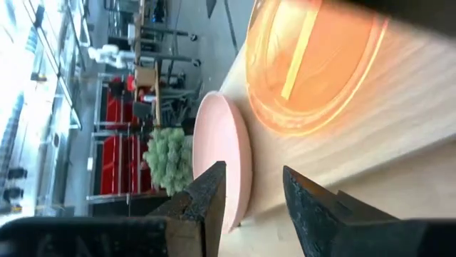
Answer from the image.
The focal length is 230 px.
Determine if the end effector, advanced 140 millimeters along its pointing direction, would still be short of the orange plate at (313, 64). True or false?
false
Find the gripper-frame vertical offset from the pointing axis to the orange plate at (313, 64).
up by 1.6 inches
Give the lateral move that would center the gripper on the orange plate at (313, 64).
right by 2.2 inches
